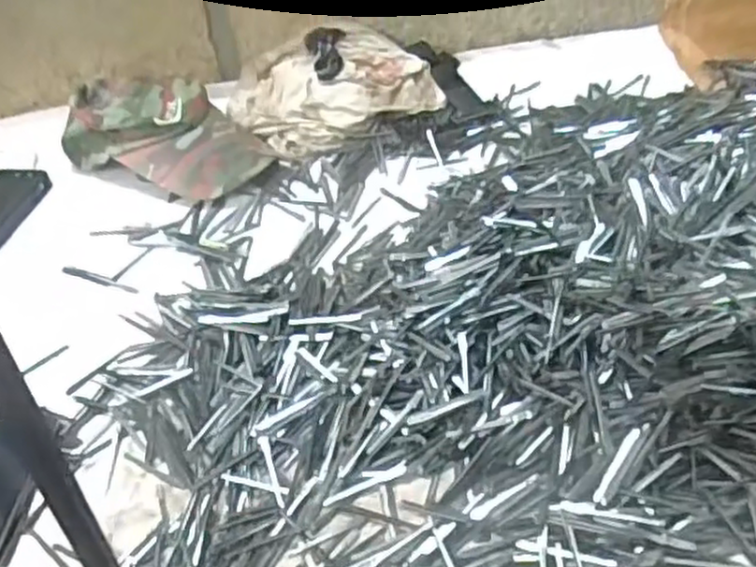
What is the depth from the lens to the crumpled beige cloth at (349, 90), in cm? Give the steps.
Edge pixels: (237, 125), (418, 56)
Actual size across the view ≈ 27.5 cm
Size in pixels = √((418 - 237)² + (125 - 56)²) = 194 px
Focal length ≈ 730 px
Distance = focal length × actual size / size in pixels = 730 × 27.5 / 194 = 103.5 cm
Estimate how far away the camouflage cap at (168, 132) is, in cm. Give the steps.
Edge pixels: (69, 100), (274, 159)
Actual size across the view ≈ 28.0 cm
Size in pixels = √((274 - 69)² + (159 - 100)²) = 213 px
Distance = focal length × actual size / size in pixels = 730 × 28.0 / 213 = 96.0 cm
